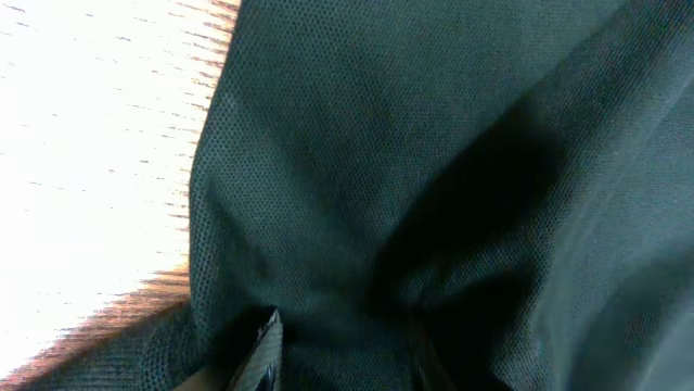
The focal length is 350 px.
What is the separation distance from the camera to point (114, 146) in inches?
2.89

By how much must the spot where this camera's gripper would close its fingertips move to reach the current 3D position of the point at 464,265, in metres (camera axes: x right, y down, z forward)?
(0.033, -0.015, 0.001)

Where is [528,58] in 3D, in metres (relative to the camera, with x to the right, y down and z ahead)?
(0.047, -0.036, 0.091)

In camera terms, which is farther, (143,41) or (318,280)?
(318,280)

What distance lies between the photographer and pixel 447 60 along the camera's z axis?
8.4cm

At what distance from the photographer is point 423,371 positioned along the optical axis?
74 mm

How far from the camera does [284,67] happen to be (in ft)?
0.247

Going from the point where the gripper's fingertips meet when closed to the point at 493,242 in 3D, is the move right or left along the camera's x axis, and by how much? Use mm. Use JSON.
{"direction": "right", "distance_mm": 40}

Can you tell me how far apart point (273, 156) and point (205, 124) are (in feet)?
0.052

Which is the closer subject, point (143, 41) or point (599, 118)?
point (143, 41)

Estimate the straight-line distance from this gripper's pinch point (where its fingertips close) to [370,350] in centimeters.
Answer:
1.5

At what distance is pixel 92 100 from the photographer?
6.9 centimetres

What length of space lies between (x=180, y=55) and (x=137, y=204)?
34 millimetres

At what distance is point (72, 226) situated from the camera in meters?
0.076

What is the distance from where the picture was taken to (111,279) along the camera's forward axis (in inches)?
3.26

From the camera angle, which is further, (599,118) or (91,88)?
(599,118)

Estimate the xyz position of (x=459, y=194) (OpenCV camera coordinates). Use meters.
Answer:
(0.031, 0.000, 0.097)

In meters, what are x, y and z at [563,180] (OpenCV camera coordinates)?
(0.057, -0.004, 0.093)

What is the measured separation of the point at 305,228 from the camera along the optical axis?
0.087 meters

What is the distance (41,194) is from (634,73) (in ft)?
0.477

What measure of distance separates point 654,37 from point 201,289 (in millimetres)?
132

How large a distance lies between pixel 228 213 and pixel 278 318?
2.9 centimetres

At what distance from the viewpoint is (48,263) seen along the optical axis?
0.254ft

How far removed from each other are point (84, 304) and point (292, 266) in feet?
0.163
